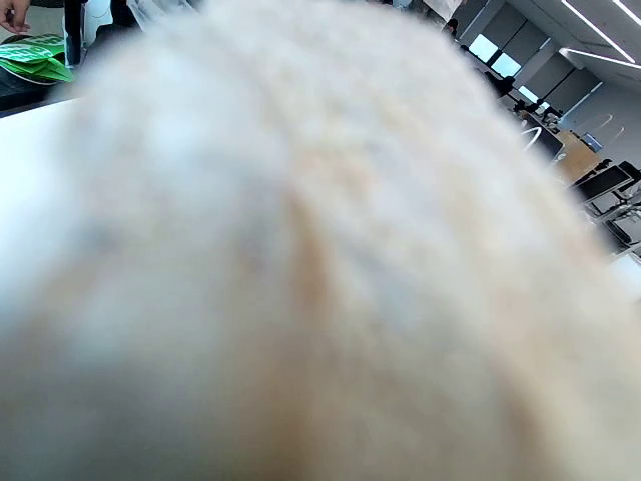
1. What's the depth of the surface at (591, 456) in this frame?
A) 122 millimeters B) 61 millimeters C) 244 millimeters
B) 61 millimeters
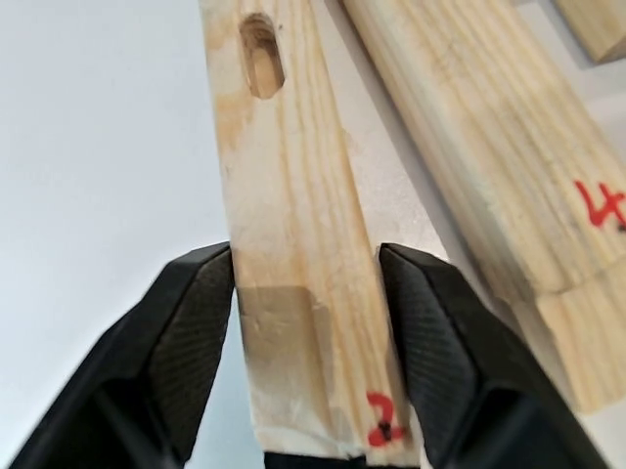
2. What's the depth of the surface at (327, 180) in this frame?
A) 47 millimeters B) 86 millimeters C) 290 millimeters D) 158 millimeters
B) 86 millimeters
